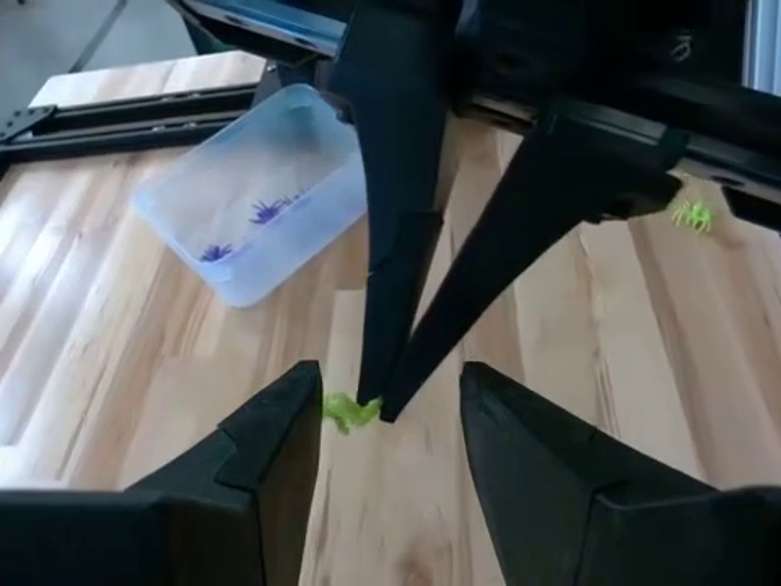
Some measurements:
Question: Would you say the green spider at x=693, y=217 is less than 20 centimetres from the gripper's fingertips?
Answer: No

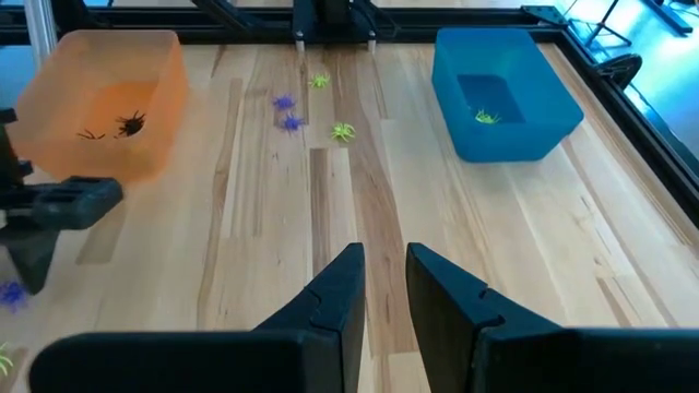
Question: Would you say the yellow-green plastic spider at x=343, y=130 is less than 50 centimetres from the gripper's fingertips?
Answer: Yes

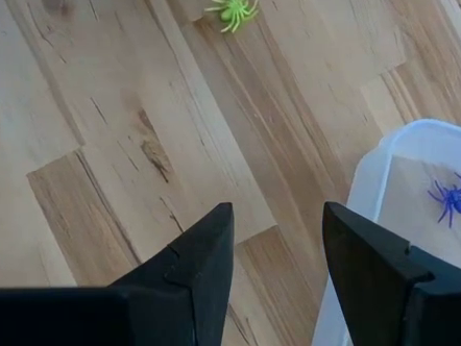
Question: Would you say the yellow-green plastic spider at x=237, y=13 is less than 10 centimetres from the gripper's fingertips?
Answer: No

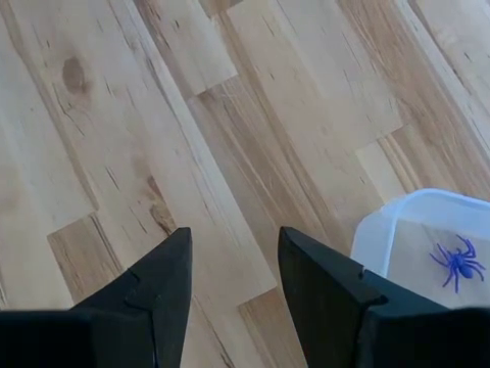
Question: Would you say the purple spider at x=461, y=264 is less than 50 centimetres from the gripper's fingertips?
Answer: Yes

